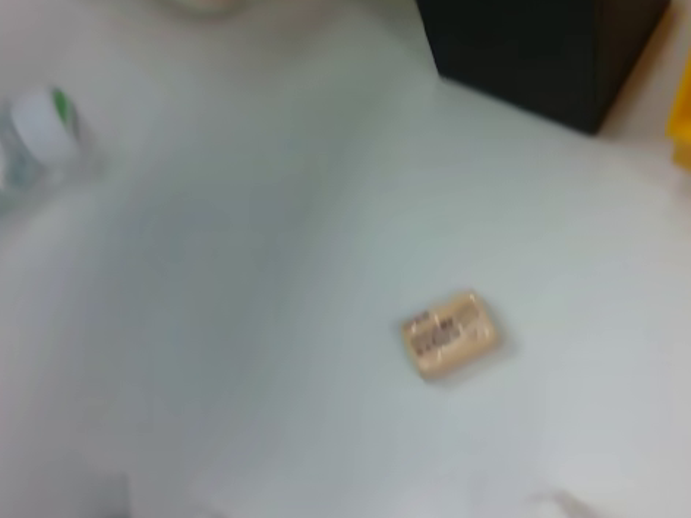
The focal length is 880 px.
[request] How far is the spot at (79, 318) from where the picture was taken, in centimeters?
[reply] Looks like 37.5 cm.
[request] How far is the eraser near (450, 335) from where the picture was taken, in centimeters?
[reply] Looks like 31.7 cm.
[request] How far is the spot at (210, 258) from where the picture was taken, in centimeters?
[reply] Looks like 36.8 cm.
